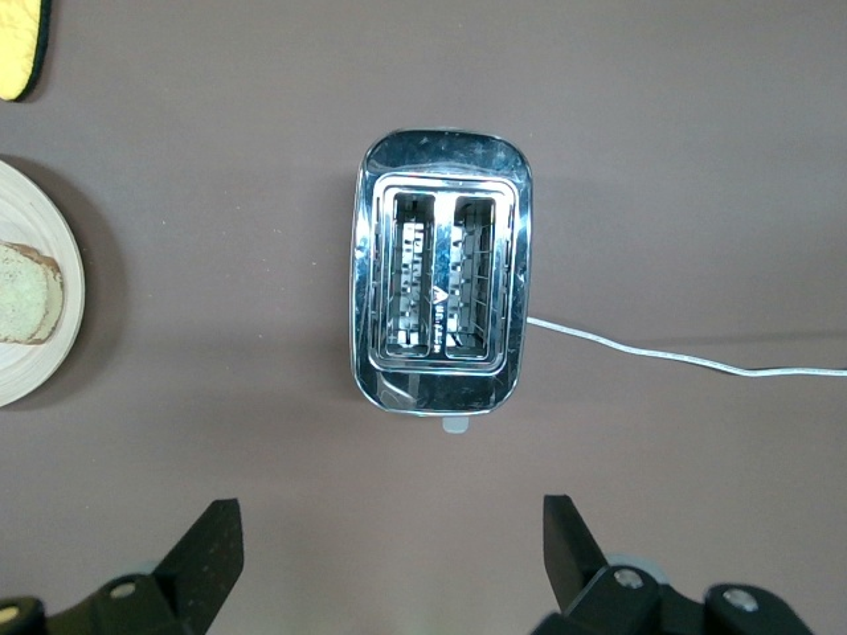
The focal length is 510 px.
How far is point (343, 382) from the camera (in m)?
0.630
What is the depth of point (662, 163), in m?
0.614
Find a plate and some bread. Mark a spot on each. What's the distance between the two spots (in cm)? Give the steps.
Plate: pixel (31, 218), depth: about 56.7 cm
Bread: pixel (31, 274), depth: about 57.6 cm
Difference in the image plane: about 6.2 cm
Depth difference = 57.6 - 56.7 = 0.9 cm
Distance = sqrt(difference in the image plane^2 + depth difference^2) = sqrt(6.2^2 + 0.9^2) = 6.3 cm
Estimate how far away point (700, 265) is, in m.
0.630
